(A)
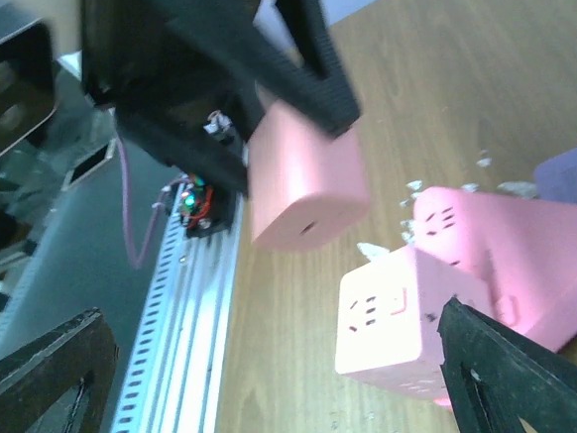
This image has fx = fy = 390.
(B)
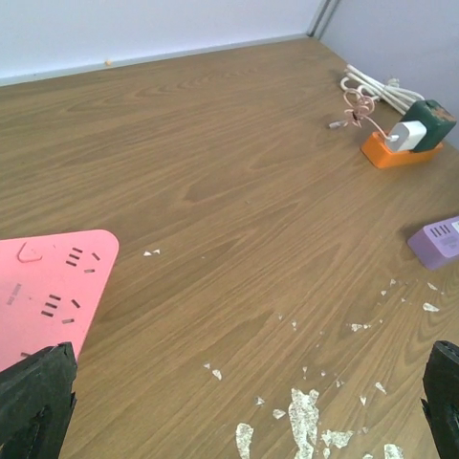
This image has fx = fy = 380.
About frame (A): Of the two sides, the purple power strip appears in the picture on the right.
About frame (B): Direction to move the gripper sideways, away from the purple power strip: left.
